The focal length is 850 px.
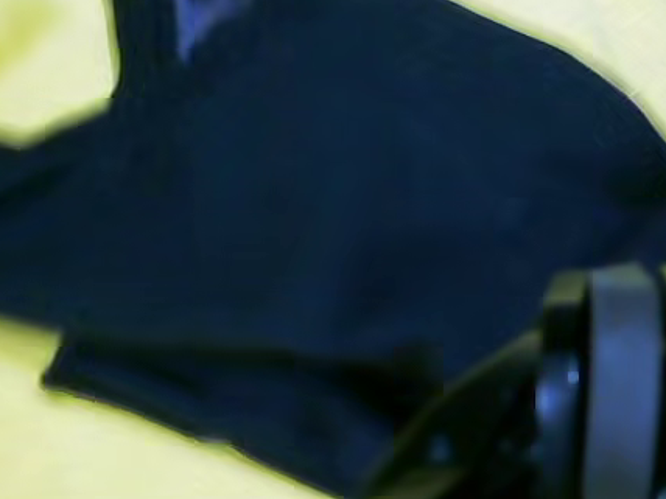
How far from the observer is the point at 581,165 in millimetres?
354

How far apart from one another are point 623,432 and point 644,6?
0.41 m

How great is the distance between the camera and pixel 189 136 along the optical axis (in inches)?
13.28

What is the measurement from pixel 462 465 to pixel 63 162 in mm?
262

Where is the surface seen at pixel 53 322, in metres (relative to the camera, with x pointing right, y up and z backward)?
(-0.078, -0.023, -0.286)

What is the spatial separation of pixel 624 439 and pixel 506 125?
0.29 m

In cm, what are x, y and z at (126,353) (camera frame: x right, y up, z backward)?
(-5.8, -3.2, -28.2)

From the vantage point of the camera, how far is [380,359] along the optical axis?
0.29m

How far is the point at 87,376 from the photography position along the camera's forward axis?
0.28 metres

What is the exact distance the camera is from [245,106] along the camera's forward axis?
0.35 m

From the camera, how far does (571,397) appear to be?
9.0cm

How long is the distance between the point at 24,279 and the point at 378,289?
104 mm

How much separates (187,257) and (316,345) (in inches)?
2.02

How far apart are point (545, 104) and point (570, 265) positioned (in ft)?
0.29

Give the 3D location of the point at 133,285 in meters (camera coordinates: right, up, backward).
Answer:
(-0.058, -0.013, -0.297)

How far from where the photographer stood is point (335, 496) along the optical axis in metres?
0.26

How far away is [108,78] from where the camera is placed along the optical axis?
34.9cm

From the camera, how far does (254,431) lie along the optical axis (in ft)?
0.88
